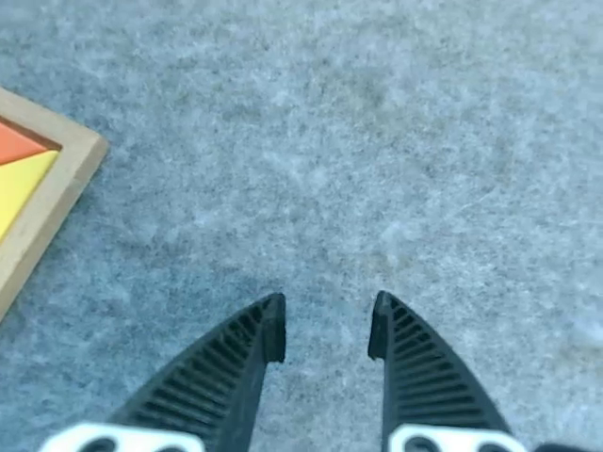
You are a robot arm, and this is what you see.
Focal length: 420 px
Please determine how far apart point x=201, y=431 and point x=497, y=268 are. Measure in centimetres. Leave out the unit.

10.9

What distance is point x=497, y=268 from the camera at? Measure in centimetres. Leave out the unit.

14.6

What's the distance to point x=125, y=413 from the camera position? Measure in centimetres. Leave out the unit.

8.1

Which lies at a shorter distance from the camera: point x=554, y=235 or point x=201, y=431?

point x=201, y=431

How far does the camera sit from point x=460, y=168? Measure in centimetres. Leave out the unit.

15.4

From where this photo was taken, how far away is point x=508, y=149? Measure in centimetres. Leave out the unit.

15.5

Checking: how far is point x=303, y=171 from my camera right now? Measure in centimetres. Leave out the unit.

15.3

